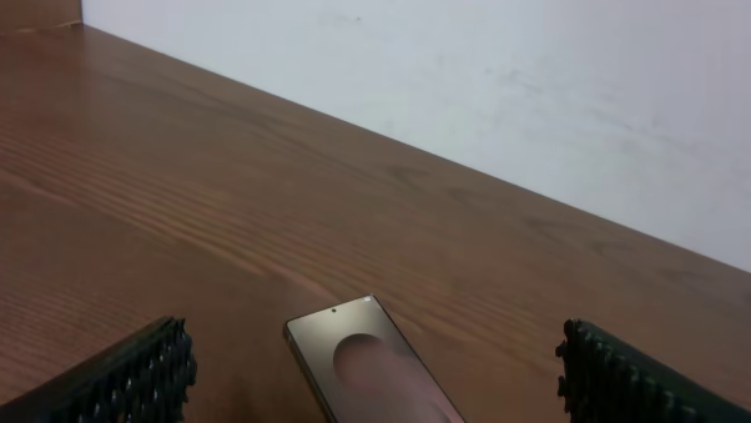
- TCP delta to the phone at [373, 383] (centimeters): 0.8 left, 14.9 down, 11.0 forward
